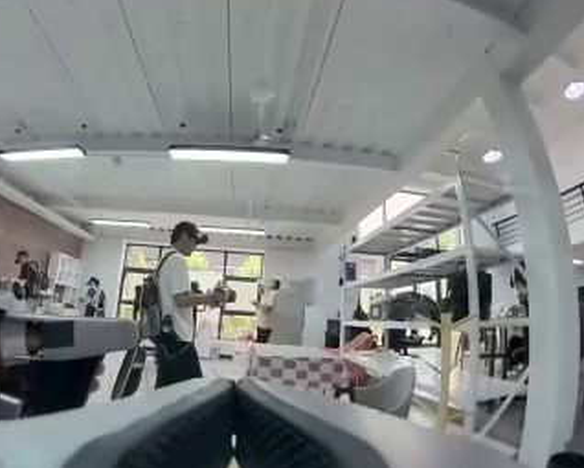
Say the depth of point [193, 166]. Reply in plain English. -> Approximately 3.48 m.
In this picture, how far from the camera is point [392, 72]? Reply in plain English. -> 2.13 m.
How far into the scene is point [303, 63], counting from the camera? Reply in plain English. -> 2.06 m from the camera.
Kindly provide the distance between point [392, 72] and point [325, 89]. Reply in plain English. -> About 0.57 m.
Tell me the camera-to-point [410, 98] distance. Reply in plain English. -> Roughly 2.40 m from the viewpoint.
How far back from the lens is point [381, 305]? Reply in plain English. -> About 2.61 m from the camera.
